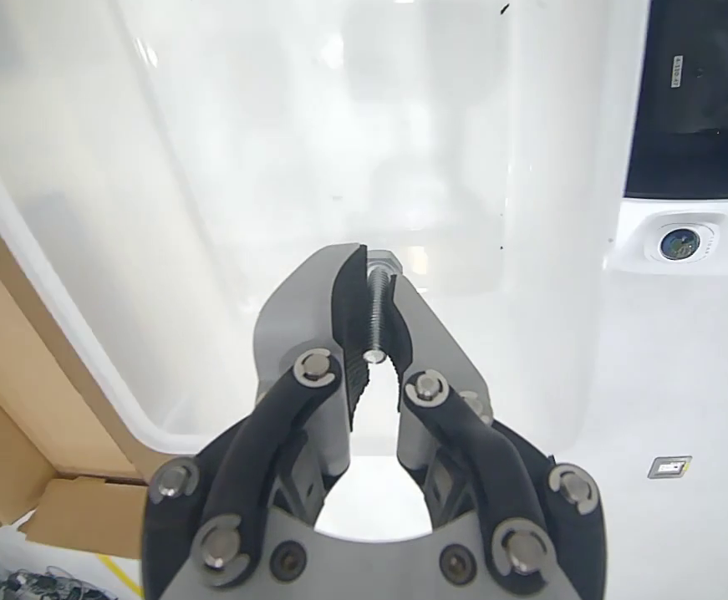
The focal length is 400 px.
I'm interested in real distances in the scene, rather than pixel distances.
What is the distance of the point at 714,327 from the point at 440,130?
3.355 feet

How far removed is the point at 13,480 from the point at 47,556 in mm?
3229

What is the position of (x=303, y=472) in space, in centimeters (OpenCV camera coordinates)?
(-1.3, 3.7, 8.7)

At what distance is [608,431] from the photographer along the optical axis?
102.2 centimetres

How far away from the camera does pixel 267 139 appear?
0.200 m

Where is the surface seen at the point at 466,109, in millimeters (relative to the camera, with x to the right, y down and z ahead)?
(48, -88, 179)

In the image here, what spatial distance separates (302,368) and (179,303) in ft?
0.688

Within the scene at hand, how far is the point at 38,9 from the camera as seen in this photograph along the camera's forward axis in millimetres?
176

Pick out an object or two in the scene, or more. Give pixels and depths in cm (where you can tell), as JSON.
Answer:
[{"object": "clear plastic bin", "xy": [251, 86]}, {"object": "threaded metal bolt", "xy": [374, 315], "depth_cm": 12.7}]

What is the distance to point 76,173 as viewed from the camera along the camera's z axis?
225 mm

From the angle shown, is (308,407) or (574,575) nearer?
(574,575)

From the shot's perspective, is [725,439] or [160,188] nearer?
[160,188]

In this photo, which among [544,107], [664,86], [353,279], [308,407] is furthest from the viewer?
[664,86]

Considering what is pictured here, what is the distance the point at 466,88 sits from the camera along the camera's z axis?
0.571 ft

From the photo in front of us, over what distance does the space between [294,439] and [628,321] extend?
96.0 centimetres

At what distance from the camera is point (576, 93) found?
16.9 centimetres

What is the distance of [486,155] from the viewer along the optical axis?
0.190m

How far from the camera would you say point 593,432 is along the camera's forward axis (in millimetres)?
1025
